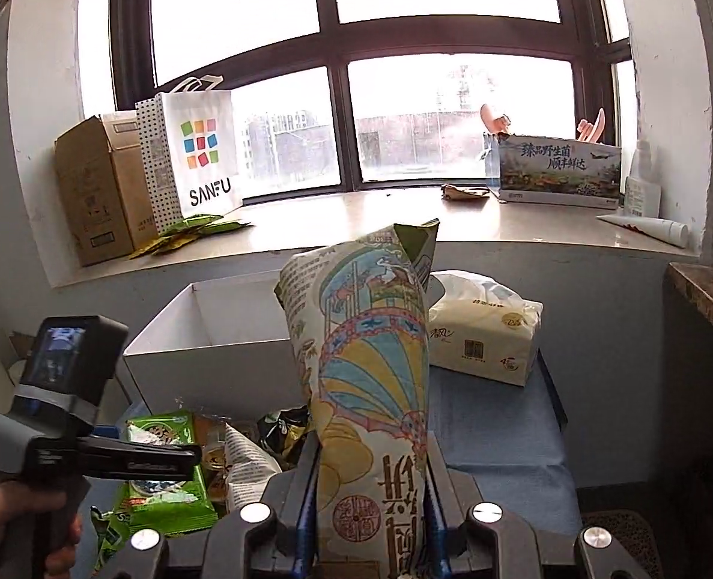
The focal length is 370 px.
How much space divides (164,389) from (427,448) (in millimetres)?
376

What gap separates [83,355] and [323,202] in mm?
838

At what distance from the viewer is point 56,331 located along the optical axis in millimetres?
191

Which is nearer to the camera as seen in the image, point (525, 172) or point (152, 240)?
point (525, 172)

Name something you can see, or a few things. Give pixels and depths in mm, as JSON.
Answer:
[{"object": "tissue pack", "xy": [486, 339], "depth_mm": 407}, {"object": "tall cream illustrated snack bag", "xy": [369, 414], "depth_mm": 89}, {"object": "printed carton", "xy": [558, 171], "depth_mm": 716}, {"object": "cardboard box", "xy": [98, 192], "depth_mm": 772}, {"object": "SANFU paper bag", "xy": [200, 150], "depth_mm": 944}, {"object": "white box", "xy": [218, 348], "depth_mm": 348}]

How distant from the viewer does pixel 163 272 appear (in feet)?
2.166

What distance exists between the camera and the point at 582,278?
0.504 metres

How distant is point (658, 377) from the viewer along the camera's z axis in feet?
1.720

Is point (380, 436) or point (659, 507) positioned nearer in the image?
point (380, 436)

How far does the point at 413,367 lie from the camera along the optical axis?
0.340 feet

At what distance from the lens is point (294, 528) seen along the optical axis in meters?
0.066

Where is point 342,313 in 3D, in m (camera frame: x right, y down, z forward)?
(-0.004, 0.007, 0.113)

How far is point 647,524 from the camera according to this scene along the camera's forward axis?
570mm

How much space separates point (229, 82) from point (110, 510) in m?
1.186

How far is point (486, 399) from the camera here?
0.394m

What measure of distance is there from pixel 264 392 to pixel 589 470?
0.759 m

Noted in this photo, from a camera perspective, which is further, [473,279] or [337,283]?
[473,279]

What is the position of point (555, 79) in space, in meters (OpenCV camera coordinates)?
(0.566, -0.647, 0.845)
